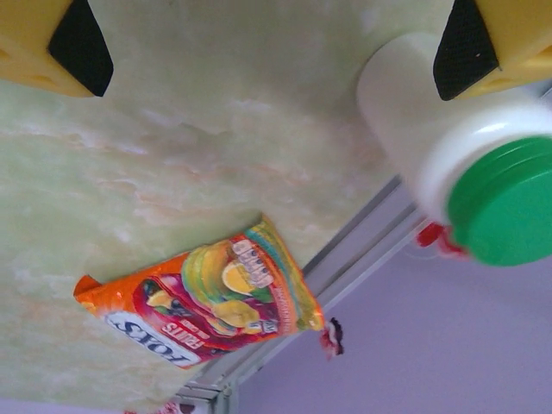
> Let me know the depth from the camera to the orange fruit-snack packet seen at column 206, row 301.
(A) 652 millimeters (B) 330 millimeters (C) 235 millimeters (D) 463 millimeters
C
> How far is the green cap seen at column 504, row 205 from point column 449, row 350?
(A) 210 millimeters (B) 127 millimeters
A
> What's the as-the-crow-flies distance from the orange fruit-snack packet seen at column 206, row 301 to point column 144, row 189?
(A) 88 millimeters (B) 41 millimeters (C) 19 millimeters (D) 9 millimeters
A
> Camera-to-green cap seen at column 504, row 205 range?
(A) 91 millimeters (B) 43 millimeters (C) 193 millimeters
A
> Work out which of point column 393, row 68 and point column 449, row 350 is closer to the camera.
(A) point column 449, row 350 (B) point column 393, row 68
B
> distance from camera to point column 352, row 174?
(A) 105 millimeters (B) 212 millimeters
B
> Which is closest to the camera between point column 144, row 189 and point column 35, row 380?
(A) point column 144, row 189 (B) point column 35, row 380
A
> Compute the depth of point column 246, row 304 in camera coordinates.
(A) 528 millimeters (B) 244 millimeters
B
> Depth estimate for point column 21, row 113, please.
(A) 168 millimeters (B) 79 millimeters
A
